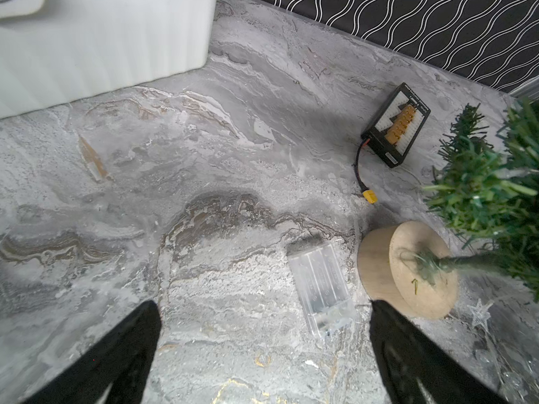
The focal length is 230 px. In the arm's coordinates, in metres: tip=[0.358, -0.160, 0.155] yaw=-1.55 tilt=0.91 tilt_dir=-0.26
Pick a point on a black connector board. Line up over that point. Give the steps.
Black connector board: at (392, 153)
Spot straight below the gripper: (215, 301)
Offset right in the picture ≈ 0.237 m
Offset up in the picture ≈ 0.180 m
Picture right, in the arm's axes = (cos(yaw), sin(yaw)) = (cos(-1.55), sin(-1.55)) = (0.021, -1.000)
Picture up, in the arm's axes = (-sin(yaw), cos(yaw)) = (1.000, 0.021)
Move = offset right · picture right + offset up · picture up = 0.237 · (0.021, -1.000) + 0.180 · (1.000, 0.021) = (0.185, -0.233) m
Target = tip + move = (0.358, -0.160) + (0.185, -0.233) = (0.543, -0.393) m
Length of the move = √(0.185² + (-0.233)²) = 0.298 m
Already lined up (within 0.02 m)? 0.298 ≥ 0.02, so no
